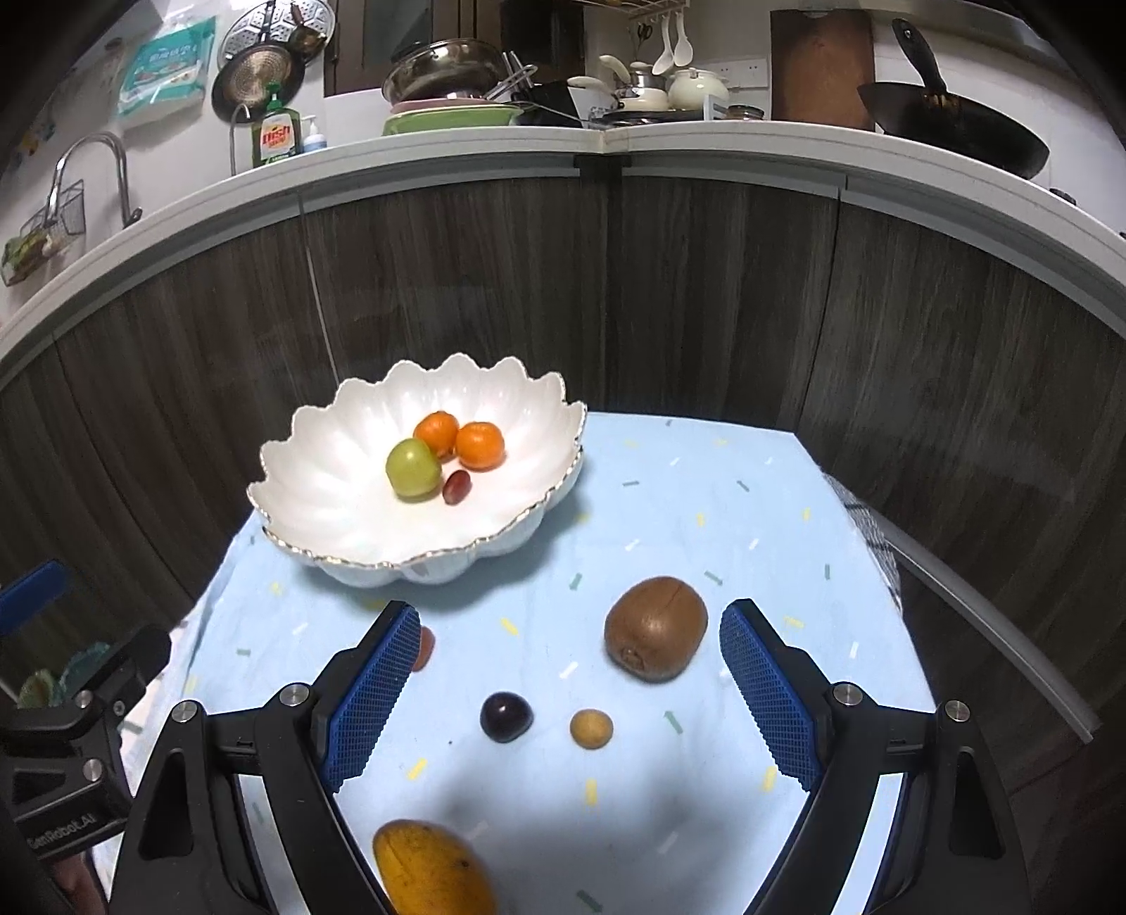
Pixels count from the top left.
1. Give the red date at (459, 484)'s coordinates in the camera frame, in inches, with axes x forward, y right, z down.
(13.7, -3.5, 0.0)
